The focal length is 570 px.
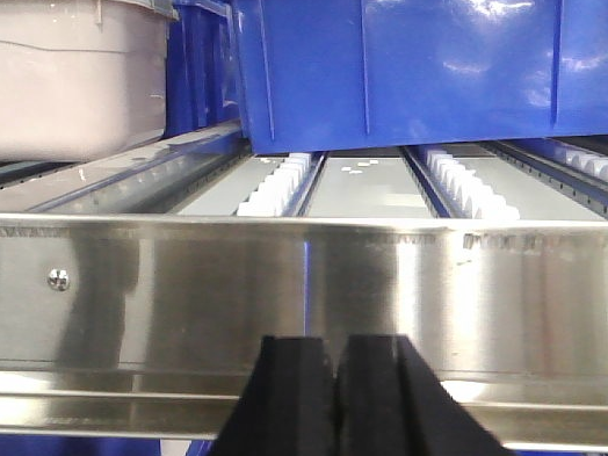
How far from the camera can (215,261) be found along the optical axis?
0.23 m

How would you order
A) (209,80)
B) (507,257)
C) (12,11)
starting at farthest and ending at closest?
(209,80) → (12,11) → (507,257)

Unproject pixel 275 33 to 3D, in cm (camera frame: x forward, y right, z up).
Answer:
(56.1, -2.7, 19.0)

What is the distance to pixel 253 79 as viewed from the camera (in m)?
0.58

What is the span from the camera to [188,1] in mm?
664

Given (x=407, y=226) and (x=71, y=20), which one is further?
(x=71, y=20)

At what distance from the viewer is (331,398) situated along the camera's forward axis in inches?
3.65

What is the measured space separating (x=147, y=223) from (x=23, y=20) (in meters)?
0.34

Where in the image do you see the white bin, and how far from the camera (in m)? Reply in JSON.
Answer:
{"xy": [53, 70], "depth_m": 0.484}

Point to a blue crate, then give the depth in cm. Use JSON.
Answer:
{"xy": [458, 53], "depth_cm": 55.4}

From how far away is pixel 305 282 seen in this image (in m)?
0.22

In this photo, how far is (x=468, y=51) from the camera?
55.3 centimetres

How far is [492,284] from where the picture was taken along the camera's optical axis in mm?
218

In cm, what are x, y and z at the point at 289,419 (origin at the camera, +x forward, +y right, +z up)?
(8.5, -0.2, -2.8)

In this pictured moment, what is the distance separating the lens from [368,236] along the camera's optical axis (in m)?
0.22

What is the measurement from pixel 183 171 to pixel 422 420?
37.8 centimetres

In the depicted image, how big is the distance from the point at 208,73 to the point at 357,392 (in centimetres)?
67.1

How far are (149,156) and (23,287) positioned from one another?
0.594 ft

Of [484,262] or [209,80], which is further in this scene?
[209,80]
